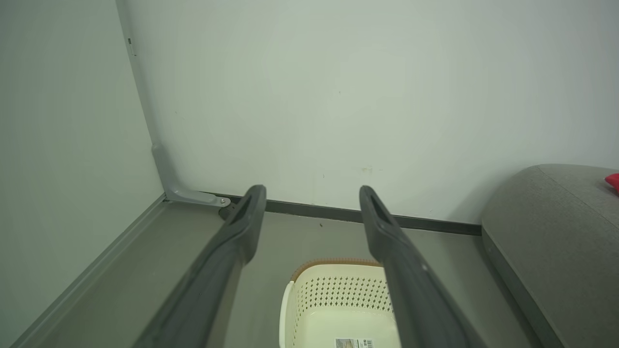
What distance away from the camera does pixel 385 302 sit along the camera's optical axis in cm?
55.2

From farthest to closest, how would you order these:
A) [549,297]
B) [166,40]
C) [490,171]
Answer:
[490,171]
[166,40]
[549,297]

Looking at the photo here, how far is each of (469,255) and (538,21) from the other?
2.074 feet

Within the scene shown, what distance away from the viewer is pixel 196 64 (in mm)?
578

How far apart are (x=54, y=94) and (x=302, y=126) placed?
506 millimetres

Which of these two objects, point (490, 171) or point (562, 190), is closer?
point (562, 190)

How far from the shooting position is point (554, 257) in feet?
1.525

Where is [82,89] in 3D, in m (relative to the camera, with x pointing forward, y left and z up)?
(0.445, 0.455, 0.190)

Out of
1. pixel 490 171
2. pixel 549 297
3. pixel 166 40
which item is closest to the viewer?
pixel 549 297

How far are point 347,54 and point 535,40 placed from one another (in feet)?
1.351

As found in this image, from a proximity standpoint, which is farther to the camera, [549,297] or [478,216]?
[478,216]

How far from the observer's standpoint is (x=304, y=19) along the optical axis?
51.2 centimetres

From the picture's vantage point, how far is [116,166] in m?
0.557

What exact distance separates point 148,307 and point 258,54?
25.40 inches

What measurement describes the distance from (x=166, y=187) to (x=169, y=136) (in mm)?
162

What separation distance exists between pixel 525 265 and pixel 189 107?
3.066 ft

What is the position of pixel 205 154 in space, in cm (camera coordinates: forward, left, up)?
(71.7, 31.9, 9.2)

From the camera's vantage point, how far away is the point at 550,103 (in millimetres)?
551

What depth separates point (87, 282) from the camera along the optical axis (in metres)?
0.512

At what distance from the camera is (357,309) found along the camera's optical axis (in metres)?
0.555

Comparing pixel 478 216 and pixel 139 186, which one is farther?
pixel 478 216

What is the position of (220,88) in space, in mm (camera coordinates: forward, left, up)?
(606, 233, 251)

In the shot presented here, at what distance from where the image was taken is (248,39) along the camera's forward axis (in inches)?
21.31
